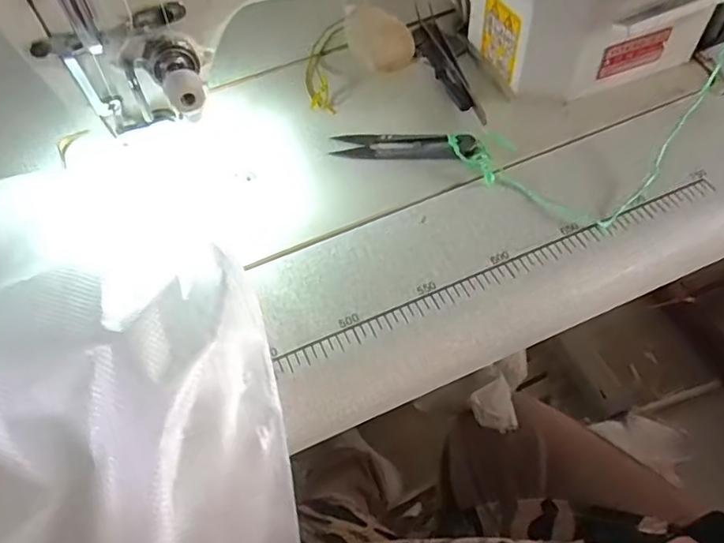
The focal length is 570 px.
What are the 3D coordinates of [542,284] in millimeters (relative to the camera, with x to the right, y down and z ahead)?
(107, 8, 339)

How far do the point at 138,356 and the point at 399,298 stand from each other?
0.146 m

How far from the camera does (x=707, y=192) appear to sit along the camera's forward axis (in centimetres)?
36.0

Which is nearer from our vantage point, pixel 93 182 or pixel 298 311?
pixel 298 311

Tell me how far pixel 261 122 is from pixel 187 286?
178 millimetres

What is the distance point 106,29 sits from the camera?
0.261 meters

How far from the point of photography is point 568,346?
93.4 cm

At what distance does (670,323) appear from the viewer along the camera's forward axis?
975mm

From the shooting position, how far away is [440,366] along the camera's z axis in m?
0.326

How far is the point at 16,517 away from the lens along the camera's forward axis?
0.269m

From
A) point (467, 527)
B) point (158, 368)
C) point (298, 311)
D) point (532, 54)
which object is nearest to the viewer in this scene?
point (158, 368)

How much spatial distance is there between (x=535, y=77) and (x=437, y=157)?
0.304 ft

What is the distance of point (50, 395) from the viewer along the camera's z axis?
0.276 m

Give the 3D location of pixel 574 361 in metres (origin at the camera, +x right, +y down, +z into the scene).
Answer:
(0.345, 0.145, 0.924)

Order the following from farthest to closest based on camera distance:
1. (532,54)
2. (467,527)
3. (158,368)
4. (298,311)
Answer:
(467,527) → (532,54) → (298,311) → (158,368)

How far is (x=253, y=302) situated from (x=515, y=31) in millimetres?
254

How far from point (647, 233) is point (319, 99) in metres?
0.245

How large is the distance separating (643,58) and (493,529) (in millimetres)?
399

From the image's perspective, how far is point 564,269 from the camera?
0.341m

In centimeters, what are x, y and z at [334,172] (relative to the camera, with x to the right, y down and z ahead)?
(-1.9, -6.8, 39.2)

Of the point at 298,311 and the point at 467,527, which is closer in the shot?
the point at 298,311

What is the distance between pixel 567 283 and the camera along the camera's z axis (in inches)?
13.41
